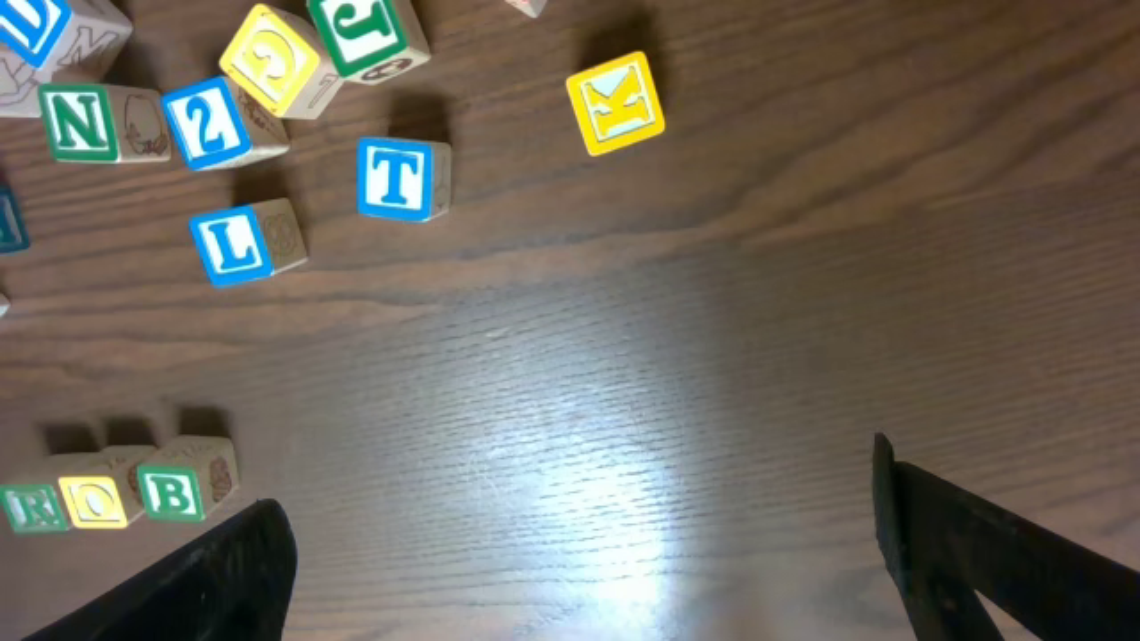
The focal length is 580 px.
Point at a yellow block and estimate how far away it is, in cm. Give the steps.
Position in the image: (271, 61)
Opposite edges: (237, 32), (302, 87)
Apparent size = √((302 - 237)² + (87 - 32)²) = 85 px
True size ≈ 3.1 cm
Depth = focal length · true size / apparent size = 580 · 3.1 / 85 = 21.2 cm
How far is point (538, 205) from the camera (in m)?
0.259
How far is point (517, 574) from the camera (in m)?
0.318
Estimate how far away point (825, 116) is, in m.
0.239
